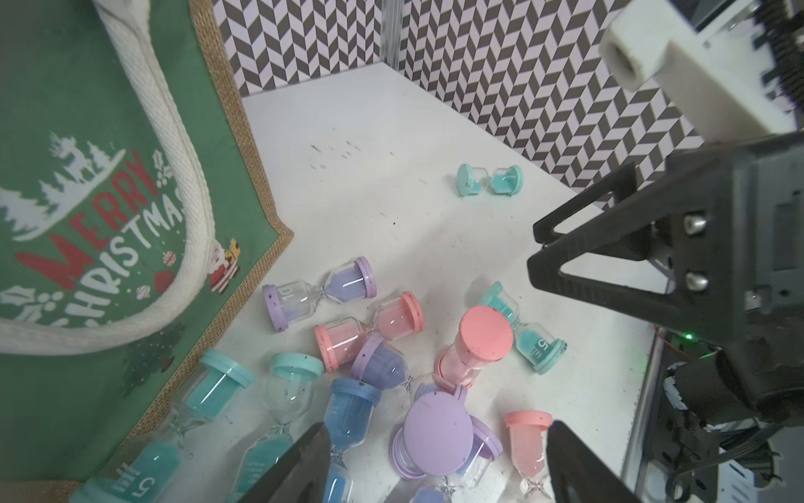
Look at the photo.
**Question:** You're looking through the wrist camera. How would you move to aim straight at the canvas bag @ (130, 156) (cm)? Use a full sentence.
**Answer:** The in-plane displacement between the gripper axis and the canvas bag amounts to 16.0 cm to the left and 6.7 cm up.

**Question:** Ignoring left-right and up-down, how far ahead of the fingers along the gripper's pointing direction is the canvas bag (cm)? Use a full sentence.
**Answer:** The along-axis distance from the fingertips to the canvas bag works out to 10.3 cm.

